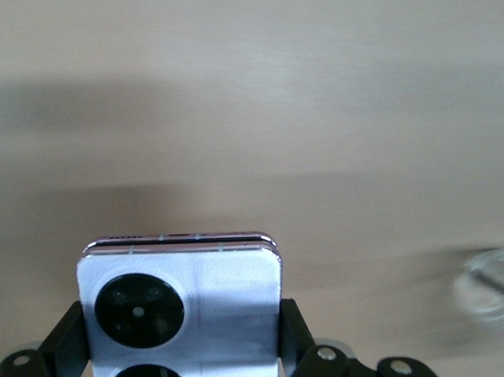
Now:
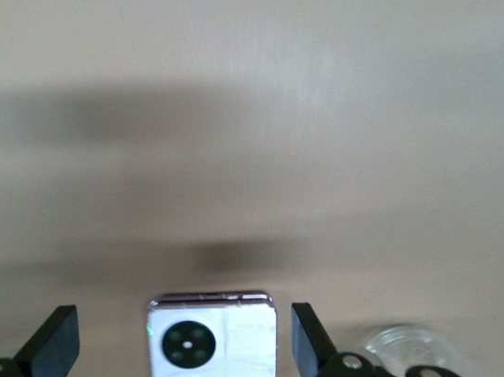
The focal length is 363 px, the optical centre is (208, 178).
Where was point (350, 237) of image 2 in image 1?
[456, 174]
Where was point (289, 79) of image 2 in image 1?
[429, 42]
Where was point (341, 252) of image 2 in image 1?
[448, 186]
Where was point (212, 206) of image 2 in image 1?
[356, 144]
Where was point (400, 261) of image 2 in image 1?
[491, 196]
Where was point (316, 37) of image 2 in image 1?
[454, 10]
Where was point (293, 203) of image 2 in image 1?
[417, 144]
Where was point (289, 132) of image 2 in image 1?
[423, 85]
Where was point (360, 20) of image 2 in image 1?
out of view
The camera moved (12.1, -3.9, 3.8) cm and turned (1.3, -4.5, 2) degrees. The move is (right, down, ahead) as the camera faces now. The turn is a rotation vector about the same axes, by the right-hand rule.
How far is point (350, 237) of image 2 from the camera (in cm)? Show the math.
Same point in image 1: (456, 174)
Lens distortion: small
Without the rotation = (456, 174) rotated by (-1.3, 4.5, -2) degrees = (500, 173)
Disparity in x = 500 - 350 = 150 px
Pixels from centre = 500 - 208 = 292 px
Depth = (focal length * move right - pixels from centre * move ahead) / disparity = (363 * 12.1 - 292 * 3.8) / 150 = (4392.3 - 1109.6) / 150 = 3282.7 / 150 = 21.9 cm
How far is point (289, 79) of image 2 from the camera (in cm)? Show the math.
Same point in image 1: (429, 42)
Lens distortion: small
Without the rotation = (429, 42) rotated by (-1.3, 4.5, -2) degrees = (463, 36)
Disparity in x = 463 - 289 = 174 px
Pixels from centre = 463 - 208 = 255 px
Depth = (focal length * move right - pixels from centre * move ahead) / disparity = (363 * 12.1 - 255 * 3.8) / 174 = (4392.3 - 969) / 174 = 3423.3 / 174 = 19.7 cm
